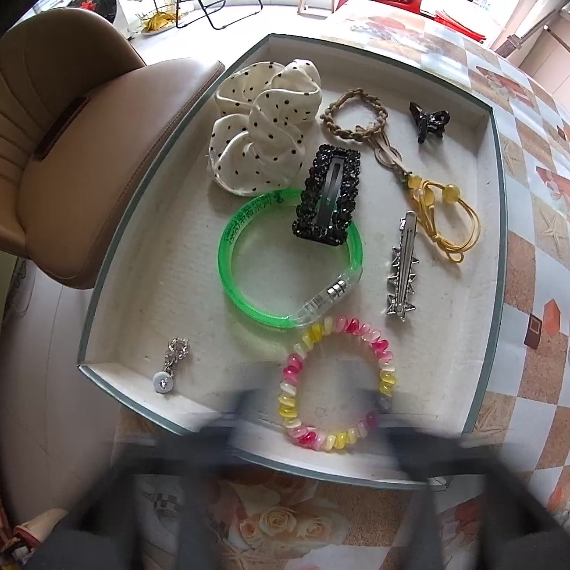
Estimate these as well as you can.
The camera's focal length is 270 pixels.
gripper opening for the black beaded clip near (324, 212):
1 inch
